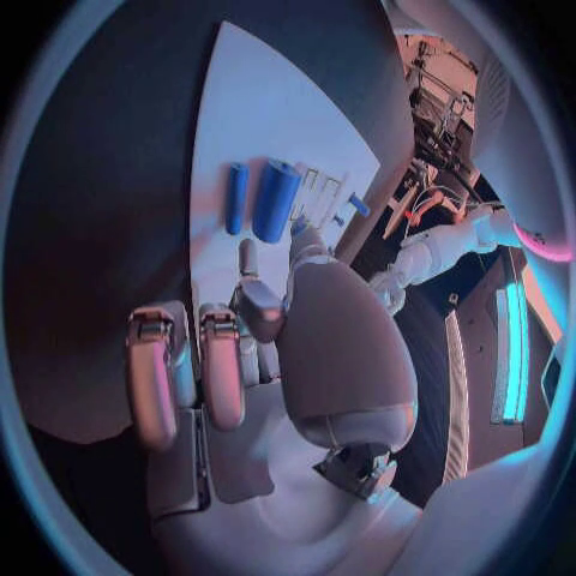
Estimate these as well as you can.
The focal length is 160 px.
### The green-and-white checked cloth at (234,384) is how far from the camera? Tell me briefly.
I can't spot any green-and-white checked cloth.

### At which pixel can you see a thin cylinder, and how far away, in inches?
(238,198), 4.7 inches

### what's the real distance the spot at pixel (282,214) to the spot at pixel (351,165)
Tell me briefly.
6.6 inches

